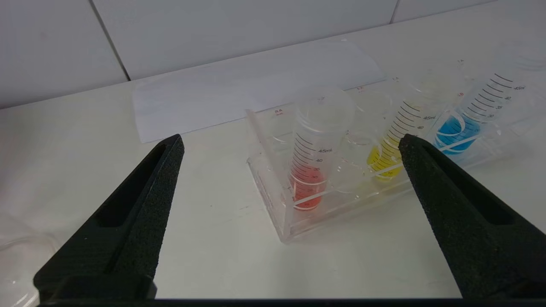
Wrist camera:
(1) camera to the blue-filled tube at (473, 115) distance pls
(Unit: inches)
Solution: 8.2 in
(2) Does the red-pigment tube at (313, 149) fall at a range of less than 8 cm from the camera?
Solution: no
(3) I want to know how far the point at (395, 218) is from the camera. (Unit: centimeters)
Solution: 23.7 cm
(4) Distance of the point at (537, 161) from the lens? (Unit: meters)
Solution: 0.276 m
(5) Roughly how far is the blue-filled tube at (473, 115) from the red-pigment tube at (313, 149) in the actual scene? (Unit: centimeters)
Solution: 14.6 cm
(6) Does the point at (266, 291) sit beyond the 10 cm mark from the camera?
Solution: yes
